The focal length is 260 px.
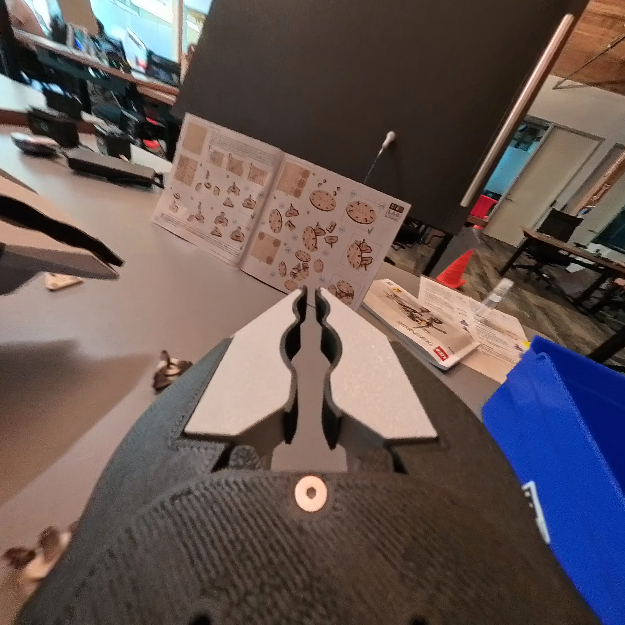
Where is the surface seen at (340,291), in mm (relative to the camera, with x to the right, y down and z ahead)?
(39, -29, 358)

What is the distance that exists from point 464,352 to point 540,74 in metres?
0.335

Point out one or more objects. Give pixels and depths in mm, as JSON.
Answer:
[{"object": "open instruction booklet", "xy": [280, 219], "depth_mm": 363}, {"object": "wooden assembly", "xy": [171, 368], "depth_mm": 214}, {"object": "small bottle", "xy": [493, 297], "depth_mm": 482}, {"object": "blue bin", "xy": [558, 439], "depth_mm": 176}]

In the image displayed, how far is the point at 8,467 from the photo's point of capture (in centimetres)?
14.6

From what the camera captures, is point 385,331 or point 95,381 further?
point 385,331

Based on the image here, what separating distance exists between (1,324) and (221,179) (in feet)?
0.956

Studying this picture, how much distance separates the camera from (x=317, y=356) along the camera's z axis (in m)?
0.292

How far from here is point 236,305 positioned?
12.66 inches

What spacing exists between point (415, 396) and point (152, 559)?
0.213ft

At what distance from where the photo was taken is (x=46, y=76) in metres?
2.350

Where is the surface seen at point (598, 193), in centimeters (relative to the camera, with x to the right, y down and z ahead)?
(504.8, -210.4, 462.3)

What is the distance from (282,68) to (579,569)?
55.0 cm

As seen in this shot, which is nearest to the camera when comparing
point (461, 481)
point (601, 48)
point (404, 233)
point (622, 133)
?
point (461, 481)

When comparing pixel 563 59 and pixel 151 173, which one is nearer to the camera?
pixel 151 173

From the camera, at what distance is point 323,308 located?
0.123 metres

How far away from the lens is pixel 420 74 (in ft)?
1.049

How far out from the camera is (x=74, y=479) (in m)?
0.150

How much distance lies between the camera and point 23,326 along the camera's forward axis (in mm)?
215
